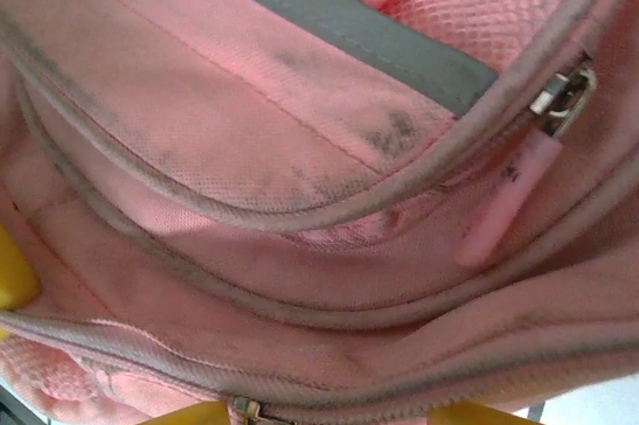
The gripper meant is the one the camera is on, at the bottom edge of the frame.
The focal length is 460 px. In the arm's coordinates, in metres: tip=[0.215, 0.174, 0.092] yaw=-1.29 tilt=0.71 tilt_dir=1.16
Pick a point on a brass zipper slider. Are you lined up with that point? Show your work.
Brass zipper slider: pixel (261, 423)
Spot straight below the gripper: (330, 421)
Offset right in the image: about -0.014 m
Offset up in the image: about -0.002 m
Image right, in the arm's axes = (cos(yaw), sin(yaw)) = (cos(-1.29), sin(-1.29)) = (0.277, -0.961)
Image up, in the arm's axes = (-sin(yaw), cos(yaw)) = (0.961, 0.277)
Move = offset right * image right + offset up * image up = -0.014 * (0.277, -0.961) + (-0.002) * (0.961, 0.277) = (-0.006, 0.013) m
Goal = tip + move = (0.215, 0.174) + (-0.006, 0.013) = (0.209, 0.187) m
Distance to move = sqrt((-0.006)^2 + 0.013^2) = 0.014 m
Lined up (within 0.02 m)? 0.014 < 0.02, so yes
